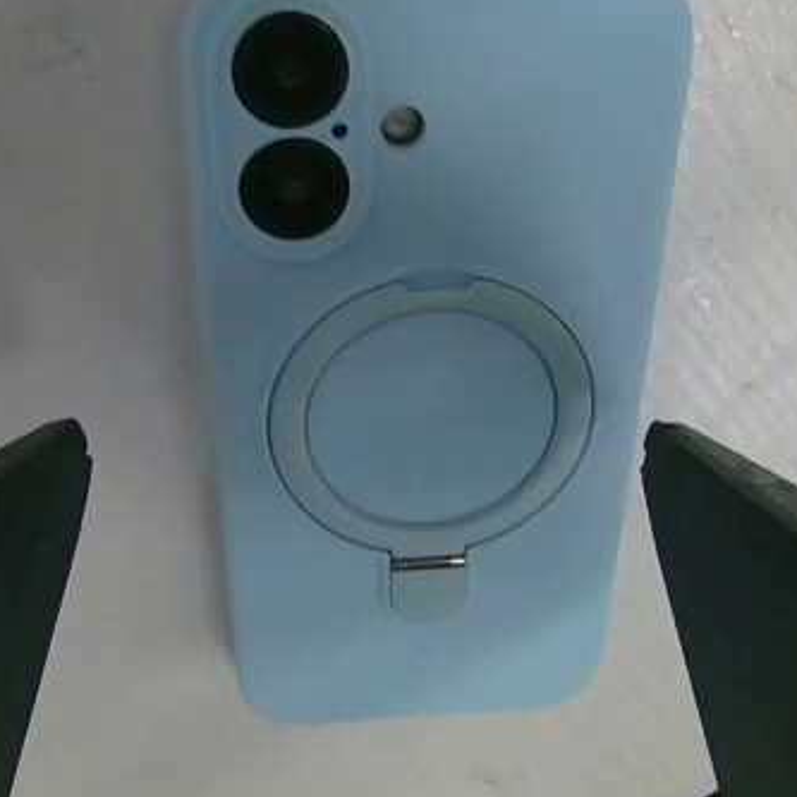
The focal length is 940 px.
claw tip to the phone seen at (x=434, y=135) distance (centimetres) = 4.9
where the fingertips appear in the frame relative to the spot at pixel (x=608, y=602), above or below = above
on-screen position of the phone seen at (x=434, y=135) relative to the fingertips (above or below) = above
